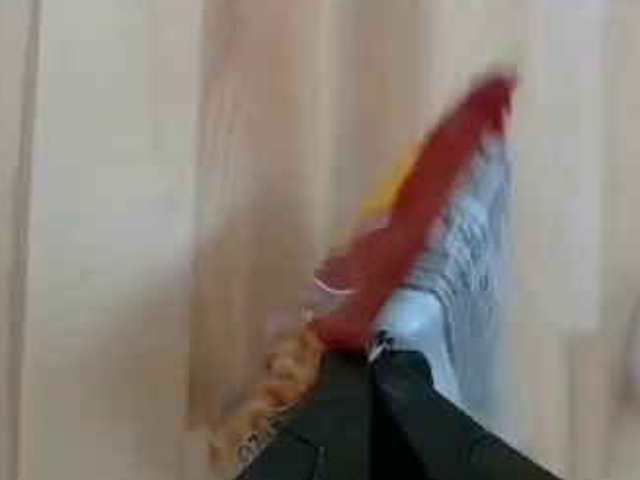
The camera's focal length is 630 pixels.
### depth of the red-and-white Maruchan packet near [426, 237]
The red-and-white Maruchan packet near [426, 237] sits about 12.0 centimetres away.

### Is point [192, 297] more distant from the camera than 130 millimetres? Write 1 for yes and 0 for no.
1

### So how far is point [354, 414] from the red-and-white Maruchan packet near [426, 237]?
approx 5.0 centimetres

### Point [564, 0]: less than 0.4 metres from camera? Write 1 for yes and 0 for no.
1

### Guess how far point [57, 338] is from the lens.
Estimated at 15.2 centimetres.

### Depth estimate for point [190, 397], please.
Maybe 16.7 centimetres.

